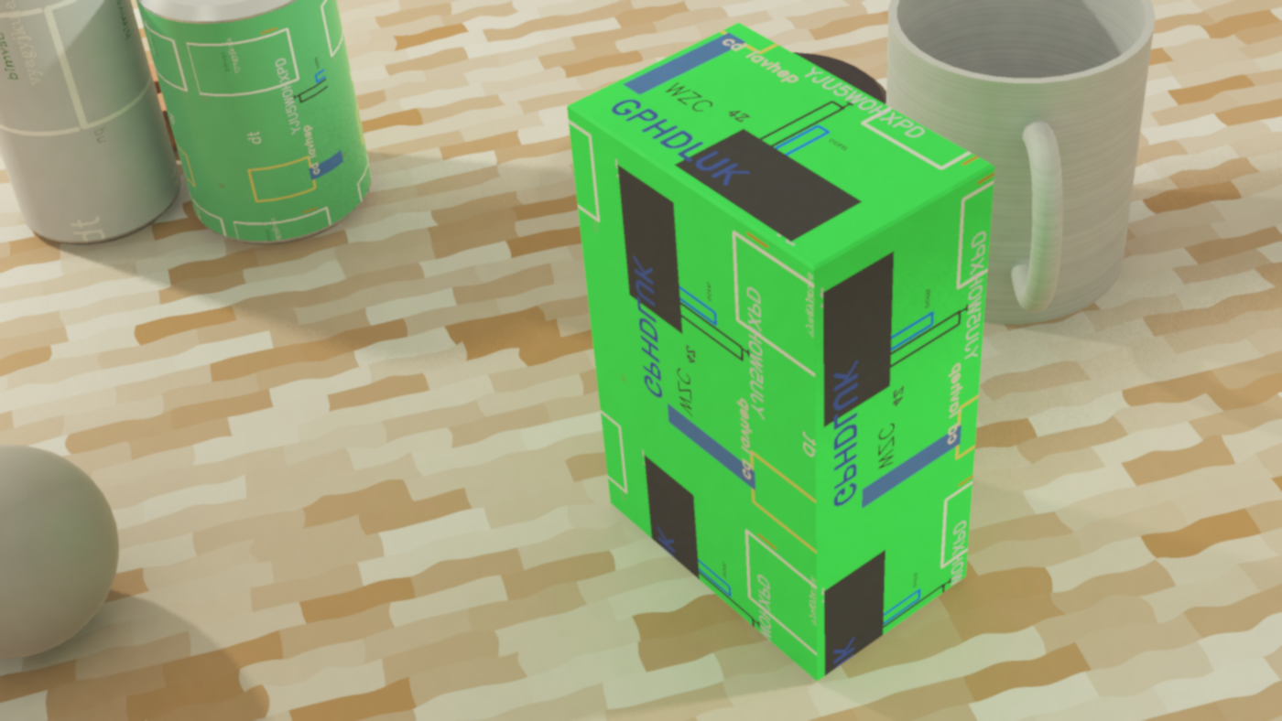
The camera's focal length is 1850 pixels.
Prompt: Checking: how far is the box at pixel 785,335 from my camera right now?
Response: Approx. 0.483 m

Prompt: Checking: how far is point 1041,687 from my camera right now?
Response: Approx. 0.555 m

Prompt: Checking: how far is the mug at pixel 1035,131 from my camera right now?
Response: Approx. 0.616 m

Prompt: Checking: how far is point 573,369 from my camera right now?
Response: Approx. 0.679 m

